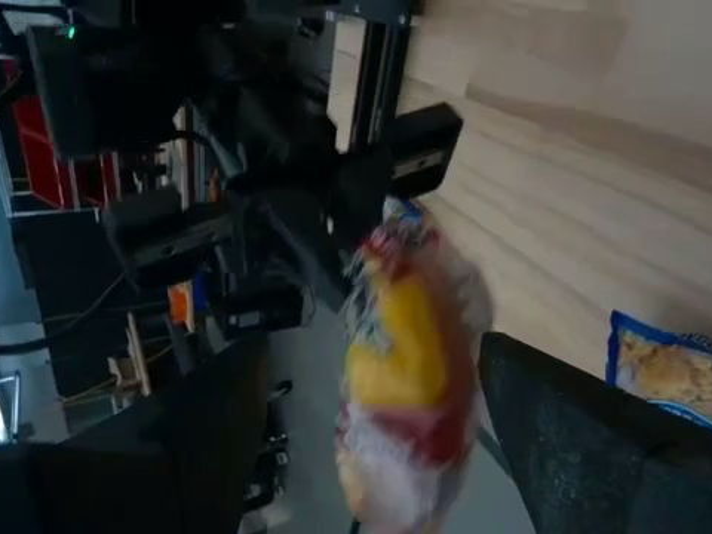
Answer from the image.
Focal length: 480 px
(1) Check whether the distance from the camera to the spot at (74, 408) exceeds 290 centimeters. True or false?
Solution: True.
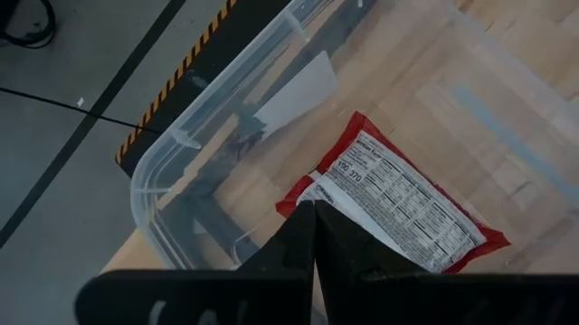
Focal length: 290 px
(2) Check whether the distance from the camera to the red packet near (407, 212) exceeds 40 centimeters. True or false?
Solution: False.
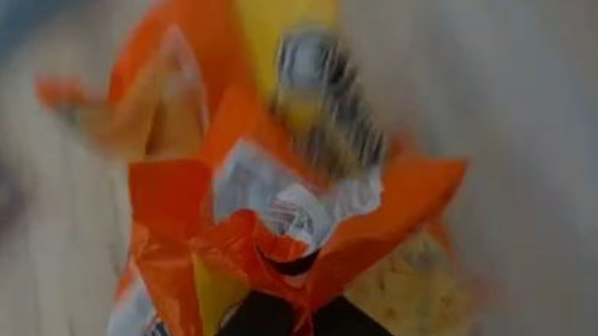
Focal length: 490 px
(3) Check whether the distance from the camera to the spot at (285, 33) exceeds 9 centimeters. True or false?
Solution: True.
